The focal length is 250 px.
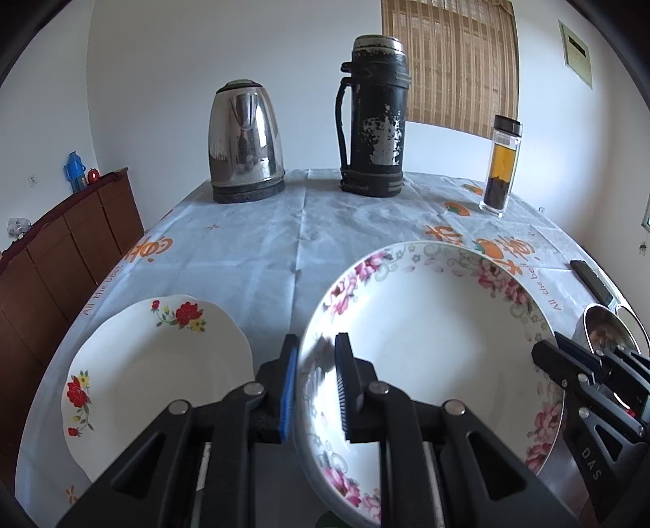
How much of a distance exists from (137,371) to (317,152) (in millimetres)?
1702

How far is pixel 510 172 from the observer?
363 mm

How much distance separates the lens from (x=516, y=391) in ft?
0.375

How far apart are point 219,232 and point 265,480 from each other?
0.332m

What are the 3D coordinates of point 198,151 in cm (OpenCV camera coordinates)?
(-89.6, -95.3, 154.0)

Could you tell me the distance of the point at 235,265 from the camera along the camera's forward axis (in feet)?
0.932

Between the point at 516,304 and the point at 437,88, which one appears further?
the point at 437,88

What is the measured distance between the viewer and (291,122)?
1434 millimetres

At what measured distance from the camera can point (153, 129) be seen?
1.385m

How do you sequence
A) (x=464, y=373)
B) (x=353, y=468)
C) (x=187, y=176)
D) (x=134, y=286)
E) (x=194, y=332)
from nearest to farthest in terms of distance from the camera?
(x=353, y=468) → (x=464, y=373) → (x=194, y=332) → (x=134, y=286) → (x=187, y=176)

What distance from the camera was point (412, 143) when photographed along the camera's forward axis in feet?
4.934

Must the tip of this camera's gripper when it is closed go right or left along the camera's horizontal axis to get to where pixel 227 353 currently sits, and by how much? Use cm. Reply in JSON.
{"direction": "left", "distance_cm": 6.4}

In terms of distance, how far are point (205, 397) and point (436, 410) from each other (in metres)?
0.150

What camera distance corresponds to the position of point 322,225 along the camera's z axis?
1.176ft

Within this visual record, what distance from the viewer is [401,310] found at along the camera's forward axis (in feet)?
0.509

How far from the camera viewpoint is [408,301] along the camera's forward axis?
15.7 centimetres

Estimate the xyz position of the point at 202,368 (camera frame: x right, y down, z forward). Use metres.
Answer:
(-0.088, 0.069, 0.167)

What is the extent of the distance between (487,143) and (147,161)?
275.7cm

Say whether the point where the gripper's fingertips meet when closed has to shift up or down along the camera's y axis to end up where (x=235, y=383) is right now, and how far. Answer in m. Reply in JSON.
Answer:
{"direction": "down", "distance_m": 0.033}

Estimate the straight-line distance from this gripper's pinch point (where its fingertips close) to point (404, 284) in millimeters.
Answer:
71

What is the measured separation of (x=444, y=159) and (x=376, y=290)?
1886 millimetres

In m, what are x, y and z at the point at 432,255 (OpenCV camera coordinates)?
(0.080, -0.016, 0.160)

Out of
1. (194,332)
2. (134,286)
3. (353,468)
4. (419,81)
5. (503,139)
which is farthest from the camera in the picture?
(419,81)

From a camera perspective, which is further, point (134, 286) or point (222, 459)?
point (134, 286)

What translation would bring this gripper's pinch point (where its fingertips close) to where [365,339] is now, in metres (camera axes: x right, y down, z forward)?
(0.029, 0.002, 0.013)

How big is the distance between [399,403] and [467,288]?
0.414 ft

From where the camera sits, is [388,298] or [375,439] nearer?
[375,439]
